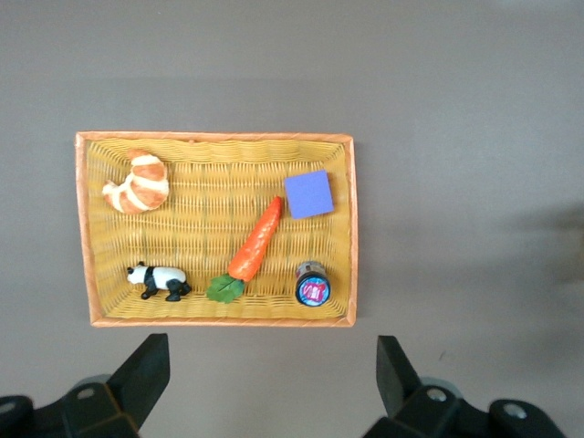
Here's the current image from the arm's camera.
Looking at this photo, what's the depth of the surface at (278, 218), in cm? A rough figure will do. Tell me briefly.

The depth of the surface at (278, 218) is 55 centimeters.

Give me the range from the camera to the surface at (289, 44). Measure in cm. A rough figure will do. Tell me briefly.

The distance between the lens and the surface at (289, 44) is 55 centimeters.

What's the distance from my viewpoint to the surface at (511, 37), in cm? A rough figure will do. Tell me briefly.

Seen from the camera, the surface at (511, 37) lies at a depth of 56 centimeters.

